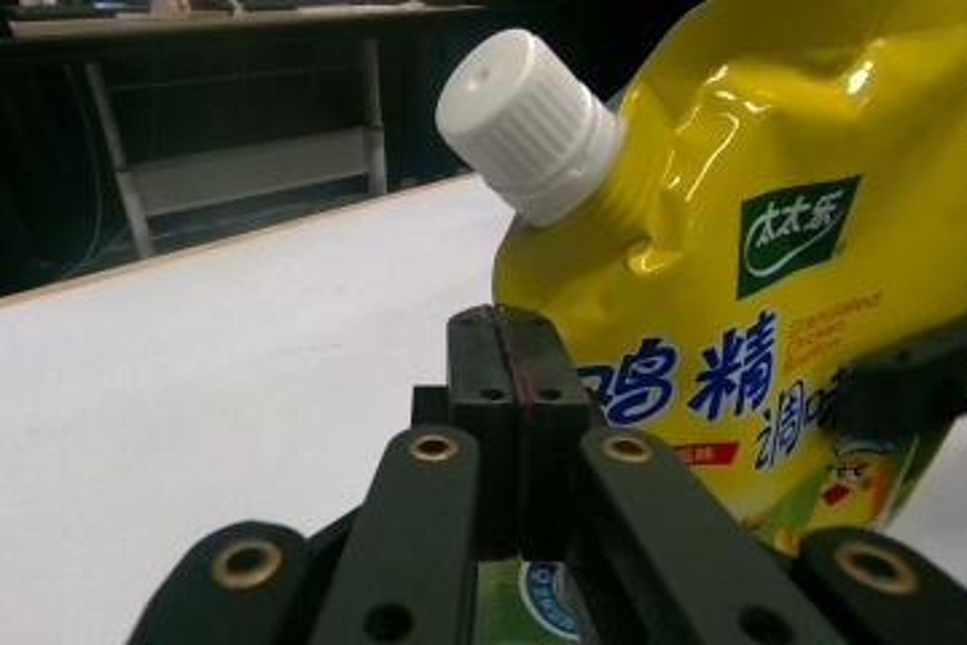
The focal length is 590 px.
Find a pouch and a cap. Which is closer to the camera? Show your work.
Pouch: pixel (780, 270), depth: about 11.8 cm
Cap: pixel (527, 122), depth: about 9.5 cm
Depths: 9.5 < 11.8
Closer: cap
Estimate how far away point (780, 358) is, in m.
0.121
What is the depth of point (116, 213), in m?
1.566
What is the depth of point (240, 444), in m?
0.290
